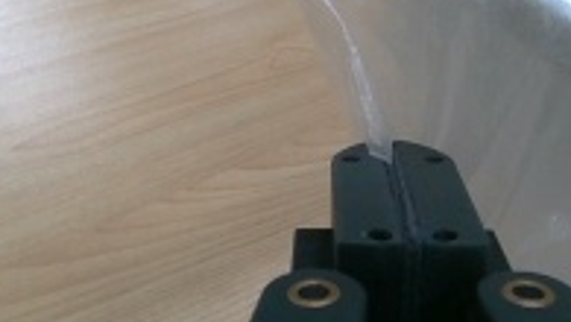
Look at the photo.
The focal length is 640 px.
> What is the distance between the camera and the spot at x=159, y=273? (Unit: centimetres) Format: JSON
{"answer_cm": 23.2}
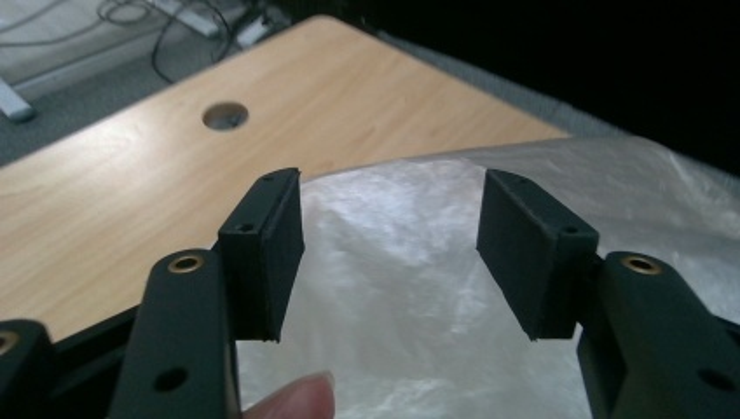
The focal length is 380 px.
> What is the distance between the camera and the spot at x=513, y=248? (Unit: centimetres) Format: JSON
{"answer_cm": 8.8}
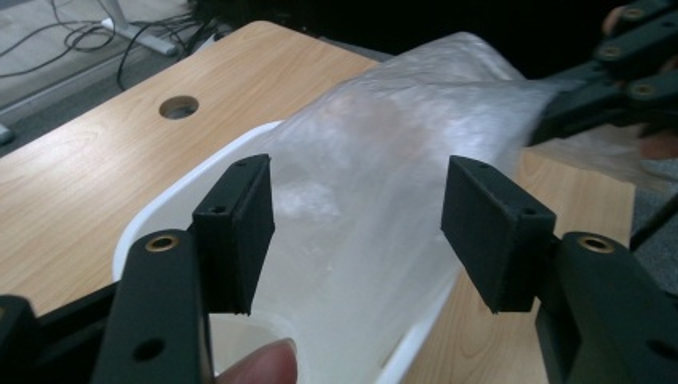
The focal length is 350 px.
> What is the distance between the camera and the spot at x=653, y=119? (Unit: centimetres) Format: JSON
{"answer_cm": 14.4}
